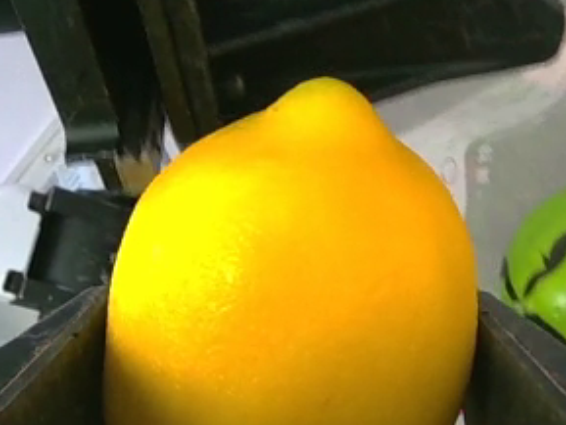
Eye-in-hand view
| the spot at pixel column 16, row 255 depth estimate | 0.424 m |
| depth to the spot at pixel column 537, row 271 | 0.265 m |
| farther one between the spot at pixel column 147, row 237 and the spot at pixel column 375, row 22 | the spot at pixel column 375, row 22 |
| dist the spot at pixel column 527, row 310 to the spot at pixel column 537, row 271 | 0.014 m |
